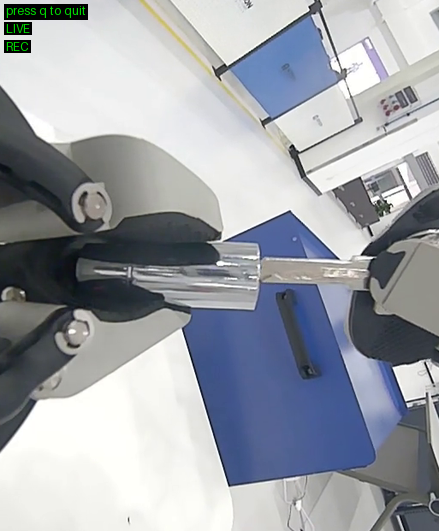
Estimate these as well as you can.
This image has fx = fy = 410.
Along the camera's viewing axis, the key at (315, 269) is 0.12 meters out.
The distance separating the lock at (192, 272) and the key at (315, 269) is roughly 0.04 meters.
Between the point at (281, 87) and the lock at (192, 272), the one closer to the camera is the lock at (192, 272).
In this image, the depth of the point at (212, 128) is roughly 3.49 meters.
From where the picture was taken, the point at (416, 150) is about 6.02 meters away.
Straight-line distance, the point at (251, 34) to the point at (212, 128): 1.34 meters.
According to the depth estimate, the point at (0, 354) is 0.07 meters from the camera.
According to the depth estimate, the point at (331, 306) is 0.71 meters from the camera.
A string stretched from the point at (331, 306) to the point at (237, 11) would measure 3.87 meters.
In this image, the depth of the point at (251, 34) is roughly 4.08 meters.
